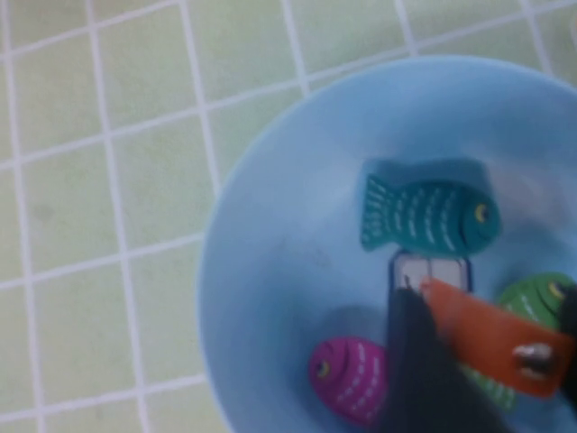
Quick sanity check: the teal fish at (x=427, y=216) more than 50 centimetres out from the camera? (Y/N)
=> N.
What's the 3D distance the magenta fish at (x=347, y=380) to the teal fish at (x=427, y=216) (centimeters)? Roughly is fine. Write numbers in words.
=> Six centimetres.
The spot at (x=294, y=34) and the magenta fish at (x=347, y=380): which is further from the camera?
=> The spot at (x=294, y=34).
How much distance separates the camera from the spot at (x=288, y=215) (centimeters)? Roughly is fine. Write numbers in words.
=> Twenty centimetres.
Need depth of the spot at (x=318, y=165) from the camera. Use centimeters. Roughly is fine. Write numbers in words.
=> Nineteen centimetres.
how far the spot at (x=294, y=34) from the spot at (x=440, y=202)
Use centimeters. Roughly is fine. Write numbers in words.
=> Ten centimetres.
